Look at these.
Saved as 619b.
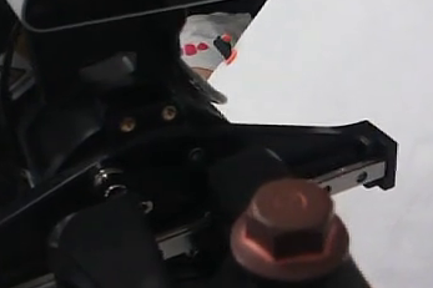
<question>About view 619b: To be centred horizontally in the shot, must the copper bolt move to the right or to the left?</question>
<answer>Left</answer>
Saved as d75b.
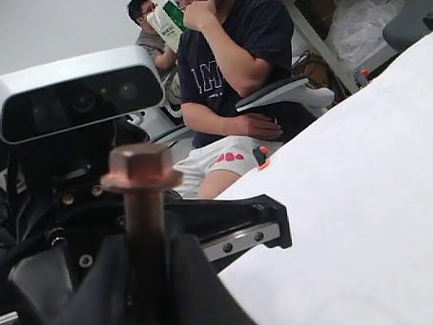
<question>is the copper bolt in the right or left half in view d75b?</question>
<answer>Left</answer>
